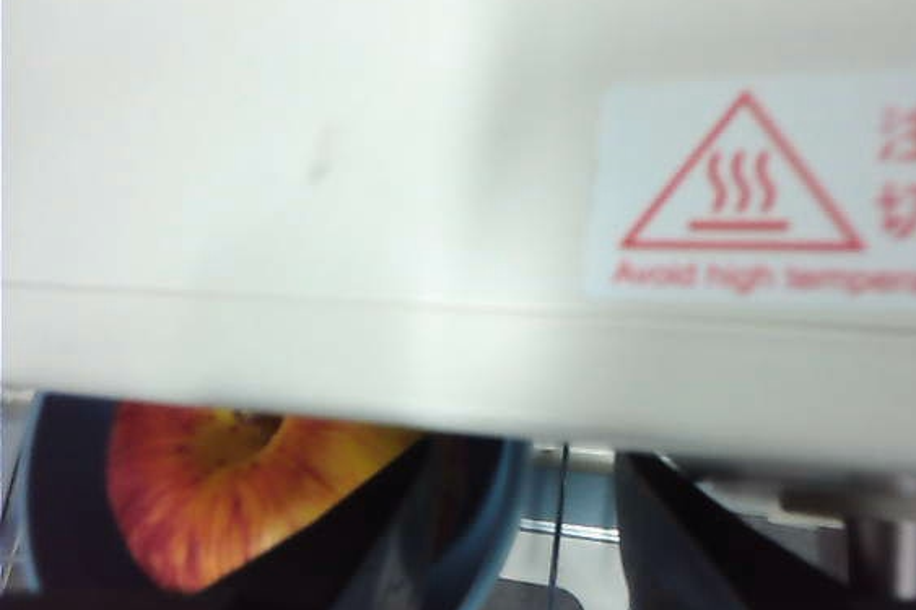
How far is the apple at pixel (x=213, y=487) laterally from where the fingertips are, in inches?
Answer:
Left: 2.5 inches.
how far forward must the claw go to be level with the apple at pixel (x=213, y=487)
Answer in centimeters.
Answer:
Around 1.0 centimeters.
